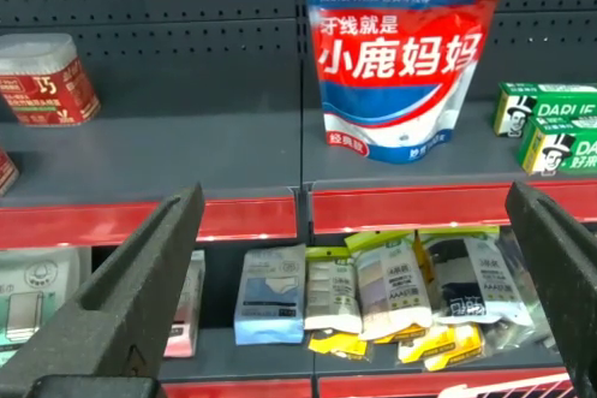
Prompt: Is the width of the back tub at pixel (x=42, y=77) above 200mm?
Response: No

